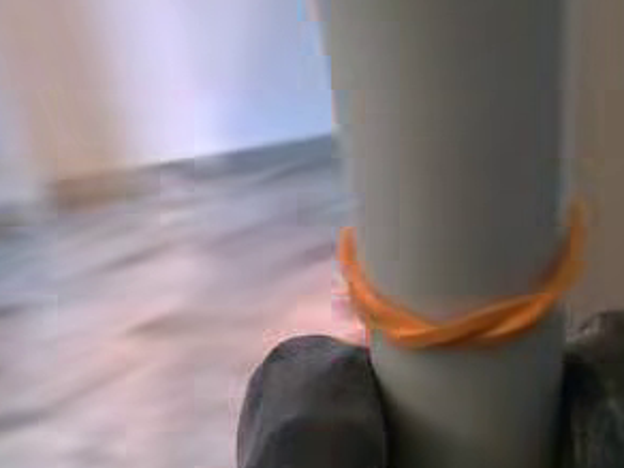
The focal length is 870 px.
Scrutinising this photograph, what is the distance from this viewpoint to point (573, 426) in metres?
0.081

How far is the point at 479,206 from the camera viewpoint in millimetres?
70

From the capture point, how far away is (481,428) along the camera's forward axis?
82 mm

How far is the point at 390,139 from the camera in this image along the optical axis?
7.0 centimetres

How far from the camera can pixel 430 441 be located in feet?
0.276

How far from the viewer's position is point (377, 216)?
0.075 meters

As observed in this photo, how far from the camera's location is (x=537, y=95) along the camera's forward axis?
0.069 m

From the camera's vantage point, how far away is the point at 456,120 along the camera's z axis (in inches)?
2.65
